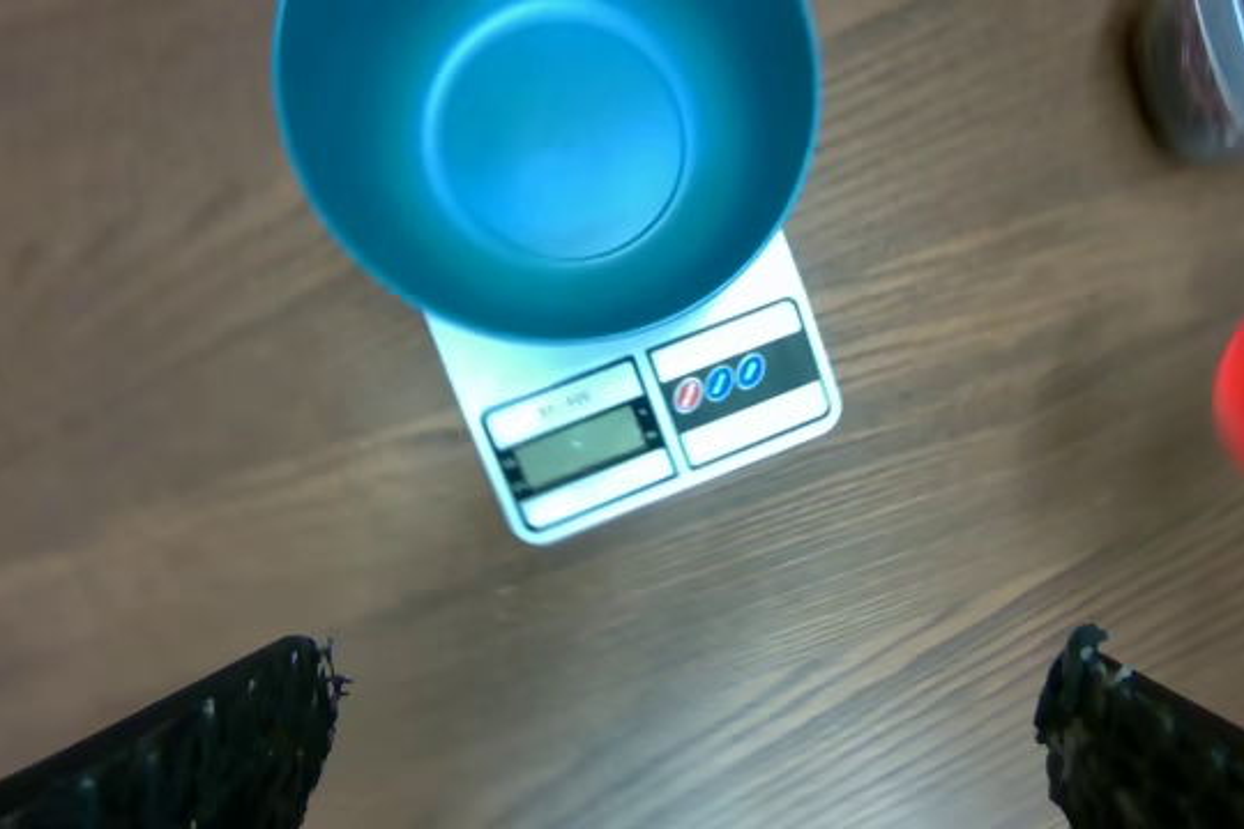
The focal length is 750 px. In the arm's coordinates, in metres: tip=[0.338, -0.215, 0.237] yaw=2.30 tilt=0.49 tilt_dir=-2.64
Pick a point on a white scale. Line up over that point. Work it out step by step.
White scale: at (653, 427)
Where the gripper would land: (631, 504)
Error right in the picture ~ 0.009 m
Error up in the picture ~ 0.033 m
Picture right, in the arm's axes = (cos(yaw), sin(yaw)) = (cos(2.30), sin(2.30)) = (-0.666, 0.746)
Picture up, in the arm's axes = (-sin(yaw), cos(yaw)) = (-0.746, -0.666)
Move = error right * picture right + error up * picture up = 0.009 * (-0.666, 0.746) + 0.033 * (-0.746, -0.666) = (-0.031, -0.015) m
Goal = tip + move = (0.338, -0.215) + (-0.031, -0.015) = (0.307, -0.230) m
Distance to move = sqrt((-0.031)**2 + (-0.015)**2) = 0.034 m
Lined up already (within 0.02 m)? 0.034 >= 0.02, so no
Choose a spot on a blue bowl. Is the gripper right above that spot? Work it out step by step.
Blue bowl: at (547, 148)
Where the gripper would land: (631, 504)
Error right in the picture ~ -0.036 m
Error up in the picture ~ 0.142 m
Picture right, in the arm's axes = (cos(yaw), sin(yaw)) = (cos(2.30), sin(2.30)) = (-0.666, 0.746)
Picture up, in the arm's axes = (-sin(yaw), cos(yaw)) = (-0.746, -0.666)
Move = error right * picture right + error up * picture up = -0.036 * (-0.666, 0.746) + 0.142 * (-0.746, -0.666) = (-0.082, -0.121) m
Goal = tip + move = (0.338, -0.215) + (-0.082, -0.121) = (0.256, -0.336) m
Distance to move = sqrt((-0.082)**2 + (-0.121)**2) = 0.146 m
Lined up (within 0.02 m)? 0.146 >= 0.02, so no
